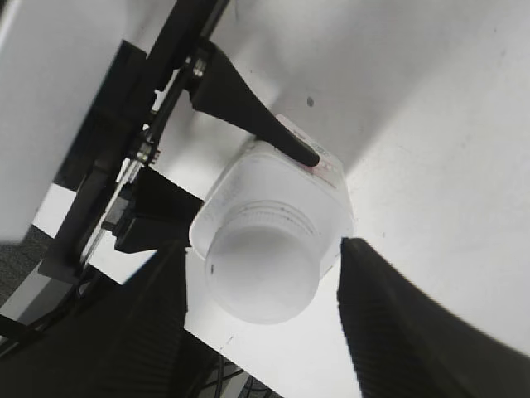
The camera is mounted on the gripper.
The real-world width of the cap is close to 3.7 centimeters.
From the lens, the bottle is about 15.2 centimeters away.
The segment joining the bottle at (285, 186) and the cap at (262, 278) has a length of 3.6 centimeters.
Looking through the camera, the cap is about 13.2 centimeters away.
